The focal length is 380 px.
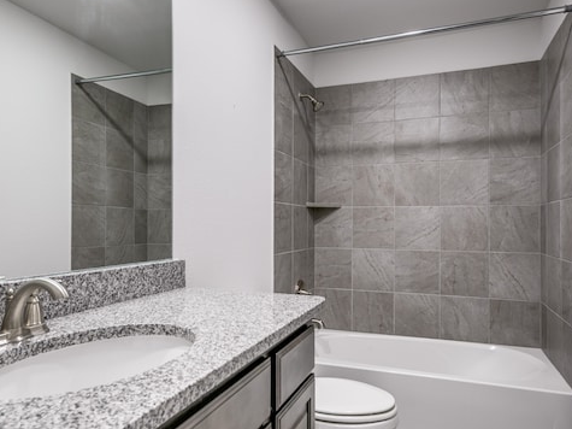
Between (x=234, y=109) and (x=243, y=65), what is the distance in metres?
0.28

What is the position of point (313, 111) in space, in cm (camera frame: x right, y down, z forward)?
(23, -82, 307)

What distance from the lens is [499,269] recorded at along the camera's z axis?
8.41 ft

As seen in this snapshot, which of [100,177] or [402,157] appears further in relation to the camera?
[402,157]

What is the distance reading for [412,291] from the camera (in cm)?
277

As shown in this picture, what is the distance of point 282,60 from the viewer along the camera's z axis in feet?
8.30

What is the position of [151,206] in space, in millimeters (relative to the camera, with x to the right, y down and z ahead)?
(-484, -27, 1392)

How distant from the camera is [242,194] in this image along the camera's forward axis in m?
2.02

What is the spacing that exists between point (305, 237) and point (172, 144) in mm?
1562

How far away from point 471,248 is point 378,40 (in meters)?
1.53

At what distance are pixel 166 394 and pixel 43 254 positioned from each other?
2.22ft

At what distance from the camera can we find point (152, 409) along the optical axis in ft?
1.64

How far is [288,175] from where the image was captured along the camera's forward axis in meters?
2.58

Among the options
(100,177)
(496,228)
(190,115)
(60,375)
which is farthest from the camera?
(496,228)

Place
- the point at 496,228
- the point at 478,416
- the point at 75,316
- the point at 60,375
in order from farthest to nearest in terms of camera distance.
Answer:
the point at 496,228 → the point at 478,416 → the point at 75,316 → the point at 60,375

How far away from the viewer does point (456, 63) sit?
2713 millimetres

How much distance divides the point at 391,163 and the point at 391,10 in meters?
1.02

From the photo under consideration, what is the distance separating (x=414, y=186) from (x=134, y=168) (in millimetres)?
2071

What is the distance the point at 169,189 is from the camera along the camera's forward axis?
57.5 inches

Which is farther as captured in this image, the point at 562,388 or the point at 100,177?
the point at 562,388

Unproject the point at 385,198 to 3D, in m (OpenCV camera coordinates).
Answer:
(0.76, -0.12, 2.86)

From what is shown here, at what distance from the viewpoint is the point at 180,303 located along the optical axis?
1.16 m

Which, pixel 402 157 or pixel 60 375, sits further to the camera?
pixel 402 157
